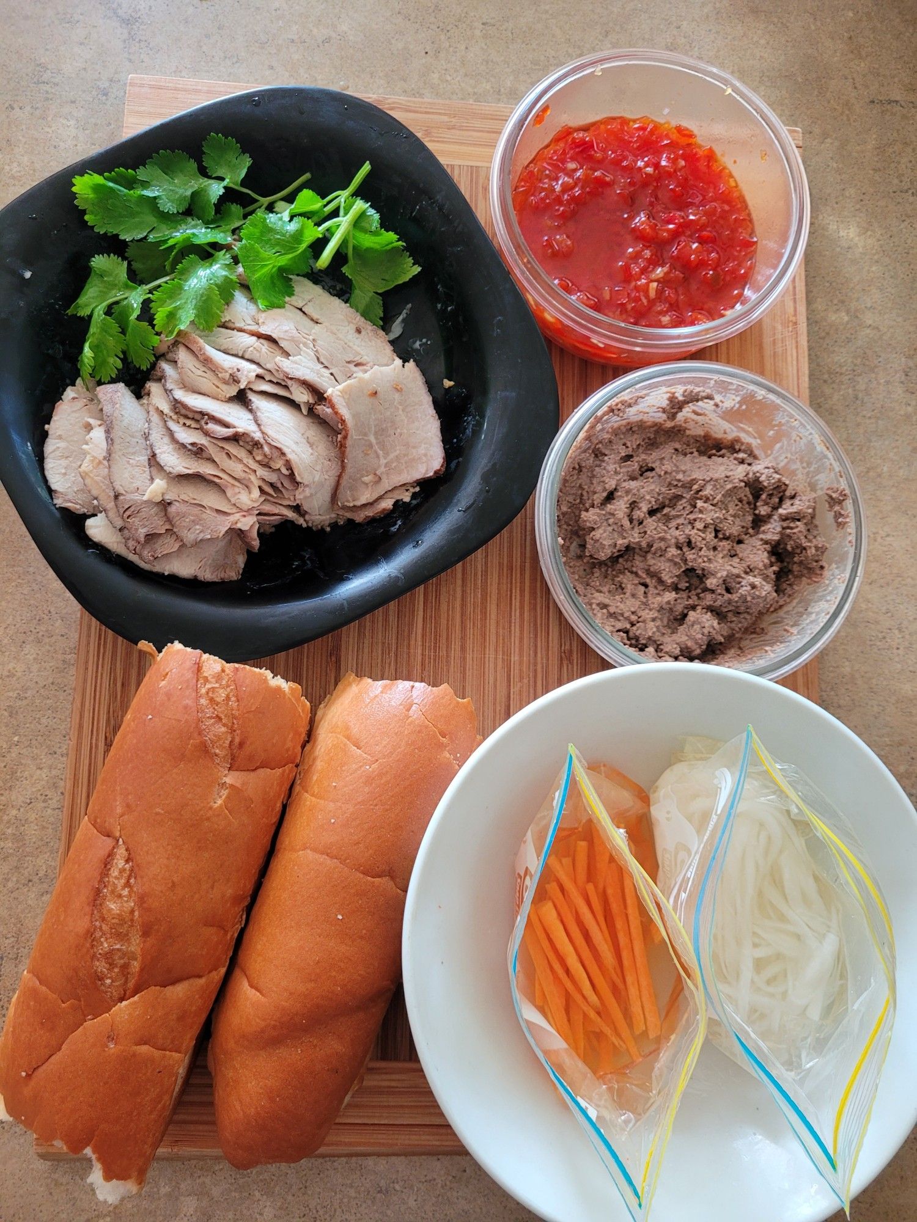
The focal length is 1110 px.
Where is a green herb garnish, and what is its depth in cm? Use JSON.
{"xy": [215, 249], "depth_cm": 40.8}
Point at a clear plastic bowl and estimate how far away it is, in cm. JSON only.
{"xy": [780, 448], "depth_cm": 42.9}
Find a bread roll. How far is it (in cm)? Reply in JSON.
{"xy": [330, 916], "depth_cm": 35.9}
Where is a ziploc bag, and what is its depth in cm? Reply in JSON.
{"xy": [780, 936], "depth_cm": 33.9}
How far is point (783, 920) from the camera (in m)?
0.34
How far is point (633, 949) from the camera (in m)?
0.34
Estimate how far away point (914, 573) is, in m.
0.53
